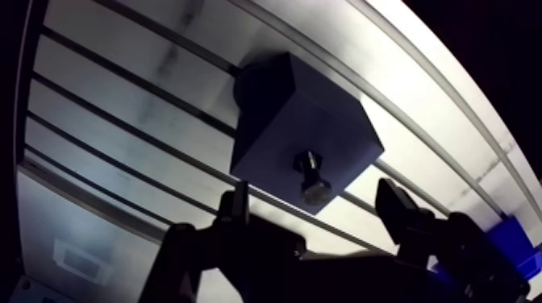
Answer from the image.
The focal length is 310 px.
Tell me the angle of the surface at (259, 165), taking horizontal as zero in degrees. 3
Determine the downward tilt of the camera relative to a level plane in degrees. 54
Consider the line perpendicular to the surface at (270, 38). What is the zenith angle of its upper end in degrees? 0
